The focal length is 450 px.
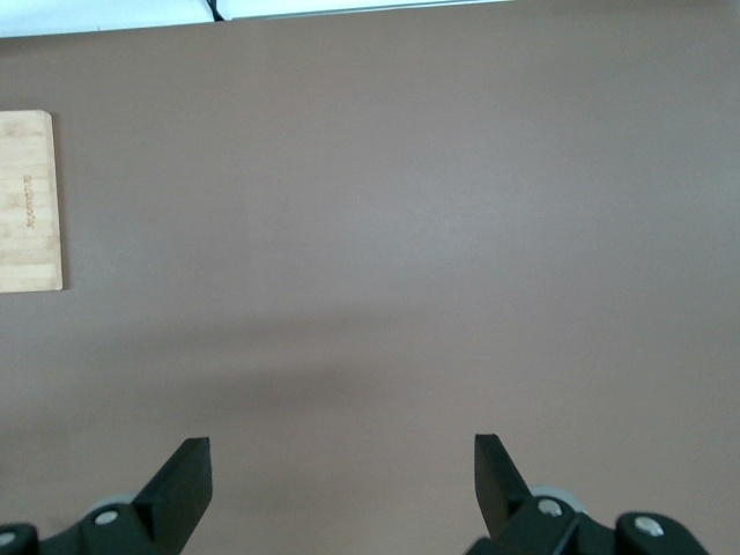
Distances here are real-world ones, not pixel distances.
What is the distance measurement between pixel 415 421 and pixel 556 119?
0.45m

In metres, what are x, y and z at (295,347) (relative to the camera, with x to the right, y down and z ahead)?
(-0.106, 0.093, 0.611)

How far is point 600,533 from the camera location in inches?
3.99

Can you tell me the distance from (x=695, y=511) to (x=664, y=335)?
251 millimetres

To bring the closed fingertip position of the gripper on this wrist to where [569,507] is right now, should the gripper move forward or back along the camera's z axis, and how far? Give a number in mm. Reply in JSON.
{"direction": "back", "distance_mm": 60}

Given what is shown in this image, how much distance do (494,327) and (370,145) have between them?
298mm

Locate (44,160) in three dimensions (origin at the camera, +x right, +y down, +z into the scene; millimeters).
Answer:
(-438, -159, 591)

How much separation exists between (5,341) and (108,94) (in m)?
0.37

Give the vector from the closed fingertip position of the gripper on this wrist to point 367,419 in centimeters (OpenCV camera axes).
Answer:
(0.3, 13.2, 45.0)

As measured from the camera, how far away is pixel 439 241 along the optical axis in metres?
0.60

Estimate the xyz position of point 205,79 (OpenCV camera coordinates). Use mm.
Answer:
(-226, -270, 598)

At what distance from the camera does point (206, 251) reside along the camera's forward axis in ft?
1.99

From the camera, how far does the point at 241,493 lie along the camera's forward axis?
61.9 cm

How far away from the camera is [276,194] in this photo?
603mm

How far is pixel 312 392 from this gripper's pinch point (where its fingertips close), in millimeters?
465

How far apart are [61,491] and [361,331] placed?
1.564 ft

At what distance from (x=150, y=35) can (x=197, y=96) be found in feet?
0.34

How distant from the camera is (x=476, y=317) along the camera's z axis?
608mm

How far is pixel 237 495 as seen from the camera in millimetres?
619

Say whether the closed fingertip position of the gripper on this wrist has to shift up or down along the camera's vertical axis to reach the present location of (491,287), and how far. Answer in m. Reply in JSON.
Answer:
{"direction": "up", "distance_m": 0.049}

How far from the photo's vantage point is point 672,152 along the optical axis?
0.60m

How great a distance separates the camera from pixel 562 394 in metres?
0.61
